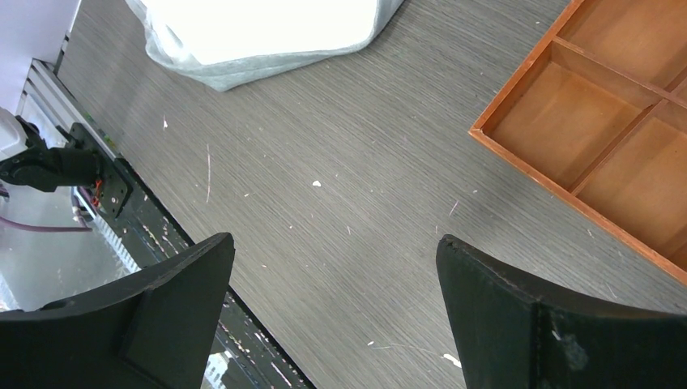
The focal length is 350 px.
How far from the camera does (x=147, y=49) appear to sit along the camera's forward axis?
0.493 metres

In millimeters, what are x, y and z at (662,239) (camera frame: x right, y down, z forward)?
(244, 31, 262)

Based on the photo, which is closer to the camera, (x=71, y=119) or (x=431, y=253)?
(x=431, y=253)

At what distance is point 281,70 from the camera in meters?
0.411

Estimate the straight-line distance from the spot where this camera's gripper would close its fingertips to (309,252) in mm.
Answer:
268

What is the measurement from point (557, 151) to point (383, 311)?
224mm

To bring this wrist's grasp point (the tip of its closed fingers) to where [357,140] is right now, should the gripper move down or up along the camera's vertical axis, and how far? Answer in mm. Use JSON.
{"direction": "up", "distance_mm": 81}

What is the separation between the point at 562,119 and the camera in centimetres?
28.9

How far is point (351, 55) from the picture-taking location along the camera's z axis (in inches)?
14.95

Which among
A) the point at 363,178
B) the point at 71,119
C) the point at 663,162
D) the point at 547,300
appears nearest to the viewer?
the point at 547,300

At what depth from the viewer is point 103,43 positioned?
594mm

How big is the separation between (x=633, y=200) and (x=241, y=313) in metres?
0.435

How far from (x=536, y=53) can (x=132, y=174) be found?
57.6 cm

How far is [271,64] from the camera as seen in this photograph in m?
0.406

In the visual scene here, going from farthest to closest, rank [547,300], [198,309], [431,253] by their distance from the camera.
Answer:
1. [431,253]
2. [198,309]
3. [547,300]

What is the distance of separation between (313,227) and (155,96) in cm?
34.0

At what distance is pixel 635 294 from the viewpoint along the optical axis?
0.895 feet

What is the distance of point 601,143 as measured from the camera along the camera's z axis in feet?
0.912

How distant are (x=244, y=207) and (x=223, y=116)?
0.413 feet

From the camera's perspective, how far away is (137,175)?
56.4 cm

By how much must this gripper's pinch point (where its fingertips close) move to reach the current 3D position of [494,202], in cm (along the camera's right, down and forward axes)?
(14.4, -1.5, 16.9)

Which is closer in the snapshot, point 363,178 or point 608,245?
point 608,245

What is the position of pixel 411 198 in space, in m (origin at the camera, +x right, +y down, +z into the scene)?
(0.073, 0.000, 0.354)

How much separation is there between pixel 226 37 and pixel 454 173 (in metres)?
0.312

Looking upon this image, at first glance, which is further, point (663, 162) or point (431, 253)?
point (431, 253)

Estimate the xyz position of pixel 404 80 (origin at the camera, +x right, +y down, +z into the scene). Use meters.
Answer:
(0.066, -0.119, 0.353)

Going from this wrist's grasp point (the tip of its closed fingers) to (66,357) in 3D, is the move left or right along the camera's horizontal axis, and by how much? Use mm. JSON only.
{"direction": "left", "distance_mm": 44}
